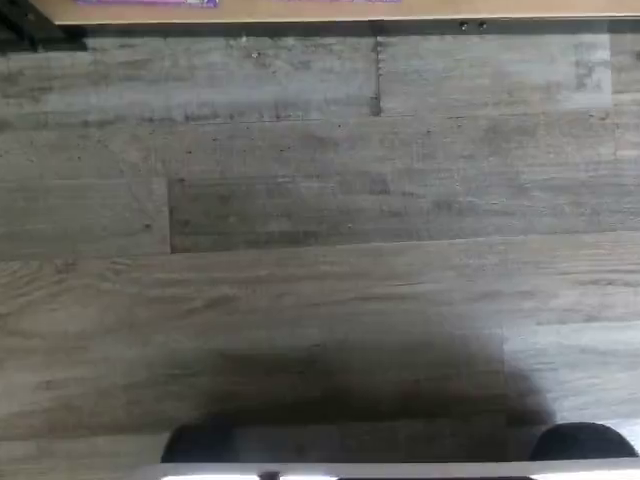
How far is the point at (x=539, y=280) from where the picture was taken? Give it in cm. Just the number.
67.9
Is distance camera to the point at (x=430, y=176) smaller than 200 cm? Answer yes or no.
yes
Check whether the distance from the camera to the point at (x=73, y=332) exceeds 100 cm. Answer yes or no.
no
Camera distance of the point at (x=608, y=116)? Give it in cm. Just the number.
68.6
